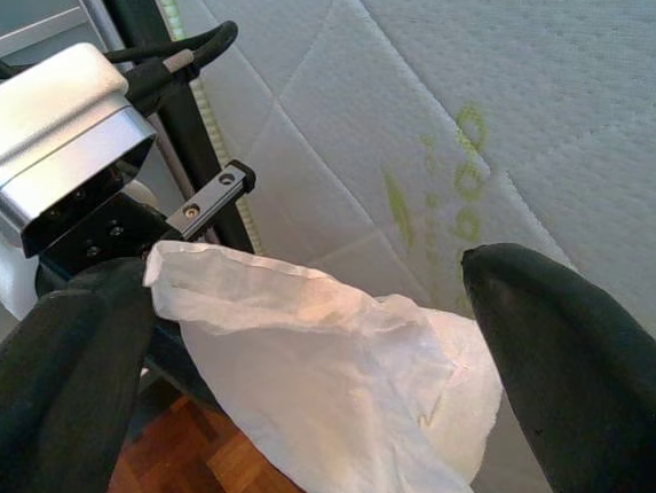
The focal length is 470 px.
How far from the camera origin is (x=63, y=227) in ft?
0.410

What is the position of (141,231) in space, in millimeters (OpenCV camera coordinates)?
(-61, -5, 148)

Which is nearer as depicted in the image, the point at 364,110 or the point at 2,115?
the point at 2,115

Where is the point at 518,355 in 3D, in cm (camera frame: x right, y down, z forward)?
(3.4, 2.0, 8.5)

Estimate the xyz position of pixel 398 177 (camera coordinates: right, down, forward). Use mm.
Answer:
(39, -38, 256)

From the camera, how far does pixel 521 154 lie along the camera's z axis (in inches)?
7.28

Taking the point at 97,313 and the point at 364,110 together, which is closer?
the point at 97,313

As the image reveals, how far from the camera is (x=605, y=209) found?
172 mm

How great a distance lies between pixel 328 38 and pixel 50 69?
150 millimetres

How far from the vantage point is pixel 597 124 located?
15.6 cm

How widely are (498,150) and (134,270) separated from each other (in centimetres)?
15.7

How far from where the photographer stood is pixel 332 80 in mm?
245

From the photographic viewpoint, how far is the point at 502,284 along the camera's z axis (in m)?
0.088

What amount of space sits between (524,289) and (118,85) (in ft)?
0.353

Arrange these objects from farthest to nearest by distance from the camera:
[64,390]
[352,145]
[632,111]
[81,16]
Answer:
[81,16]
[352,145]
[632,111]
[64,390]

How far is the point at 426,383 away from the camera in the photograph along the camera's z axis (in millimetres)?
132

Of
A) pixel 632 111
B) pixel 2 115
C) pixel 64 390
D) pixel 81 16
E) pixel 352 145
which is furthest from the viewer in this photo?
pixel 81 16

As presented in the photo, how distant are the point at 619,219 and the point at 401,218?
0.417 feet

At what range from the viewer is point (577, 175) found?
172 mm

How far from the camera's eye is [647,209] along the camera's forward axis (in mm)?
161

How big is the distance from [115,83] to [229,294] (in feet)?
0.206

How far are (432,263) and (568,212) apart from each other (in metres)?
0.108

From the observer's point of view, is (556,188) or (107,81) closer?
(107,81)
